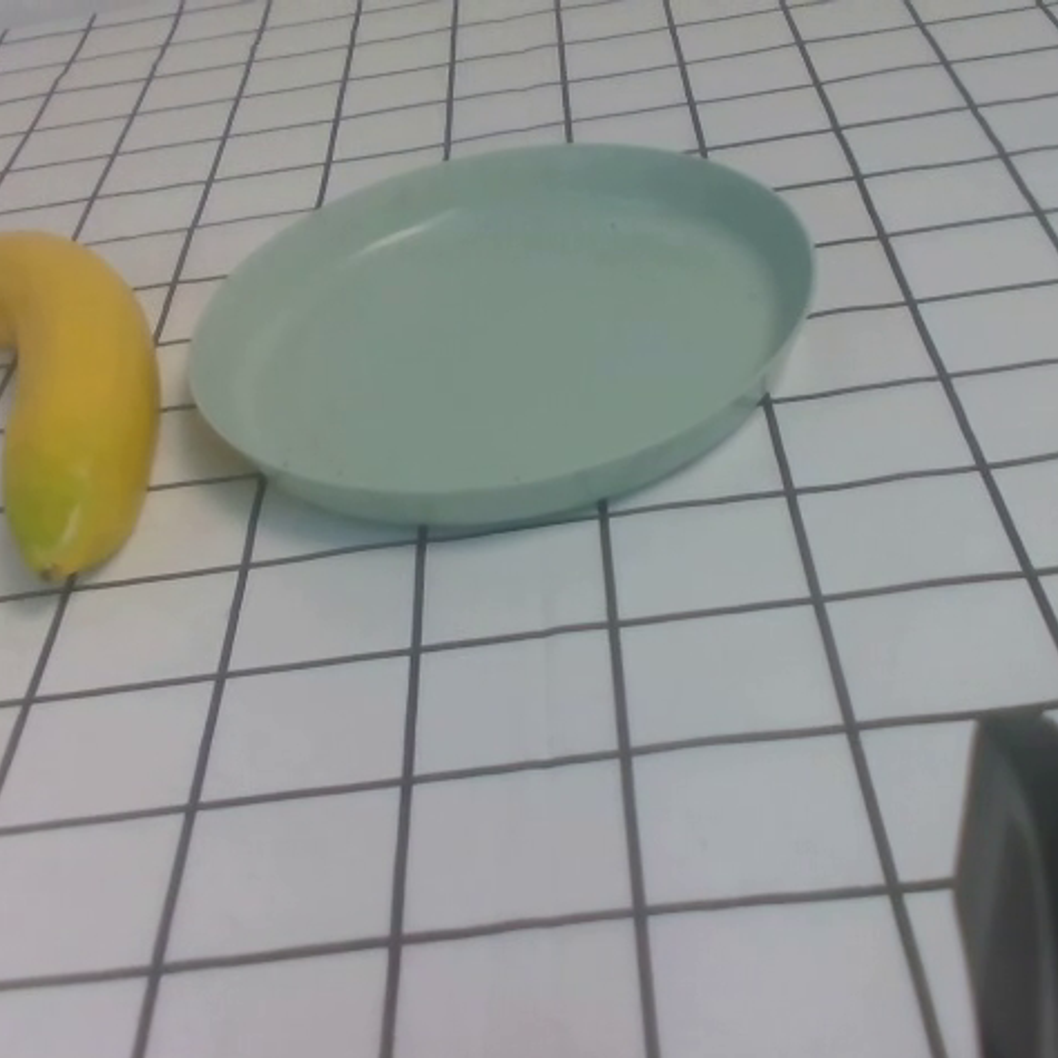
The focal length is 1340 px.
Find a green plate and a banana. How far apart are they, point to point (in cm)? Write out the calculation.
Green plate: at (494, 324), depth ~ 39.7 cm
Banana: at (81, 400), depth ~ 34.9 cm
Difference across the image ~ 10.9 cm
Depth difference = 39.7 - 34.9 = 4.8 cm
Total distance = sqrt(difference across the image**2 + depth difference**2) = sqrt(10.9**2 + 4.8**2) = 11.9 cm
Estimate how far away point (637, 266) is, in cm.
40.6
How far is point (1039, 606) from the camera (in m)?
0.289
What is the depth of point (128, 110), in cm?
56.5
